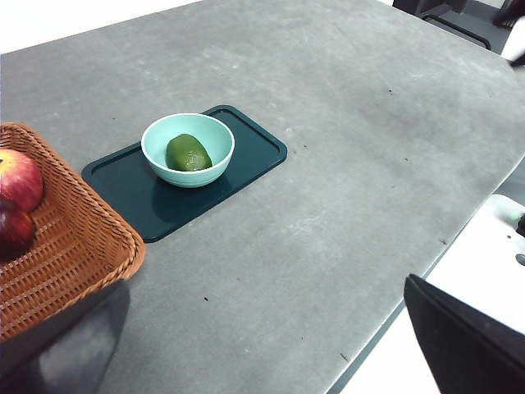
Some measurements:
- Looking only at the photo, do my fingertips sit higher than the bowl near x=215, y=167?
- no
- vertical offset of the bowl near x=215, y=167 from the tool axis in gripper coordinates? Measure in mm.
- down: 62 mm
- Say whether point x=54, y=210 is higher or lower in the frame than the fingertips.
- higher
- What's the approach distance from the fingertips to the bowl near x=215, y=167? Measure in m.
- 0.359 m
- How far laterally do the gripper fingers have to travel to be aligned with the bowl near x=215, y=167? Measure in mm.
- left: 70 mm
